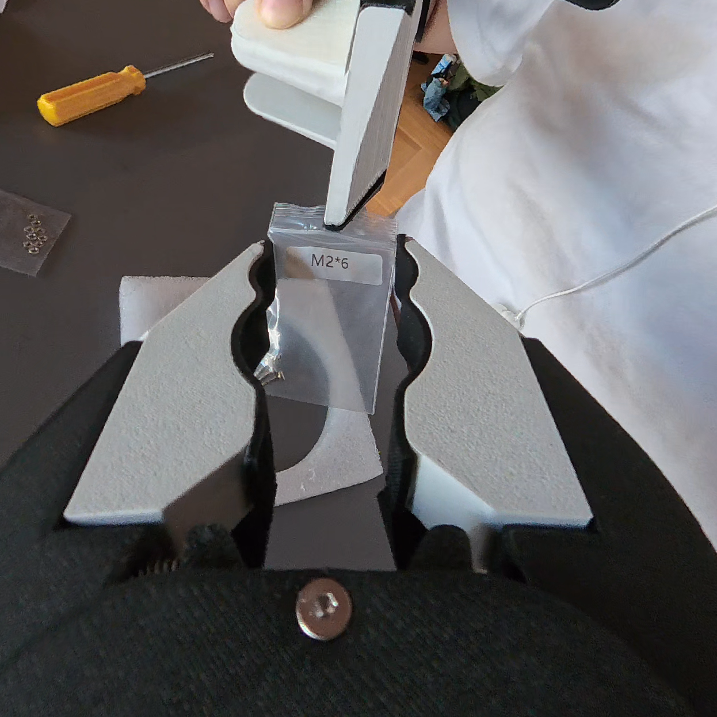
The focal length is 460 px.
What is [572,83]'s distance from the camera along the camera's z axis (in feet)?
0.811

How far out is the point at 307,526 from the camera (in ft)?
0.766

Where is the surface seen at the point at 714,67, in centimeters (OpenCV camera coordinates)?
(16.7, -13.7, 20.5)

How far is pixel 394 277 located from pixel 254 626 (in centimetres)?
10.3

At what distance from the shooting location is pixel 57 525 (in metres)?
0.065

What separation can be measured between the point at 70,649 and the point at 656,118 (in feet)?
0.924

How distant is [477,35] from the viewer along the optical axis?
0.312 meters

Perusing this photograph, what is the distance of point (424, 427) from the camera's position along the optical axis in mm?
79

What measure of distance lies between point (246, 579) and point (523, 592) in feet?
0.102

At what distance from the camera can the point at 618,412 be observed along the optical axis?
23.6 cm

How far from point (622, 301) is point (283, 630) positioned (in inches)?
8.97

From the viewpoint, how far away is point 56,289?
0.693 ft

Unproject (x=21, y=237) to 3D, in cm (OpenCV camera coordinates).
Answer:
(-16.4, -5.9, 21.1)

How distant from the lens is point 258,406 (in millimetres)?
81

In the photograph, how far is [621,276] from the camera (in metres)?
0.227

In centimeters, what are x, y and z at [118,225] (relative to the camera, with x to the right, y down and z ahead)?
(-13.0, -7.3, 23.8)

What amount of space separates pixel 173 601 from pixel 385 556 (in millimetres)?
208
